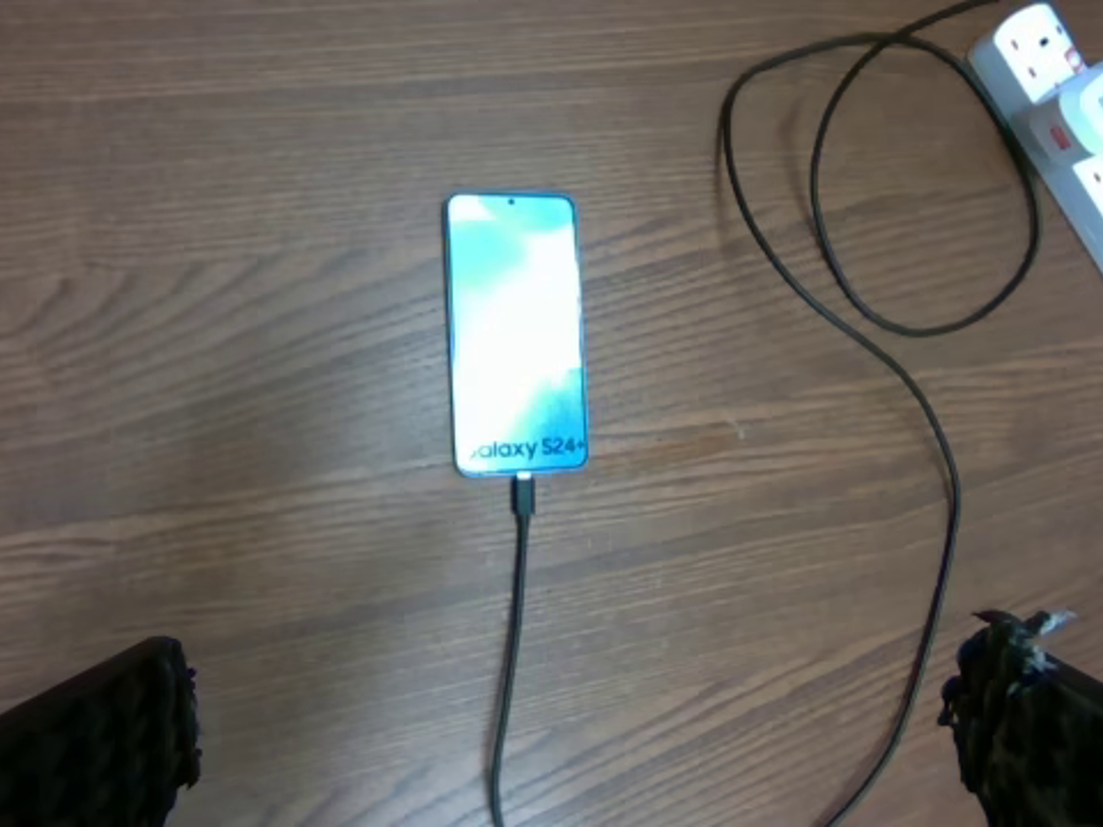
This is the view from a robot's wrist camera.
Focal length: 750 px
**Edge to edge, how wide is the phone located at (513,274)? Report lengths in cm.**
approximately 7.6 centimetres

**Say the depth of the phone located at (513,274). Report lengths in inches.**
approximately 16.6 inches

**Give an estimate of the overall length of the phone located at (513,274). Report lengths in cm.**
approximately 15.7 centimetres

